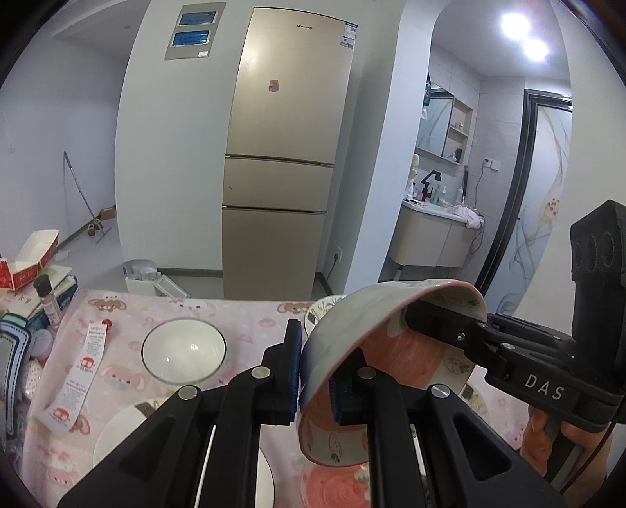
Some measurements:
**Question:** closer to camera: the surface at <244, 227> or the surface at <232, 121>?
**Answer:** the surface at <232, 121>

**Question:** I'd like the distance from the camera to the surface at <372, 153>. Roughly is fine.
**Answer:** ~124 cm

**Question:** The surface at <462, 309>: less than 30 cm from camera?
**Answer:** yes

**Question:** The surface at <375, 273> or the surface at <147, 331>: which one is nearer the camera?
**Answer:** the surface at <147, 331>

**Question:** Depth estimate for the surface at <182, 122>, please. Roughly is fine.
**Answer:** ~121 cm

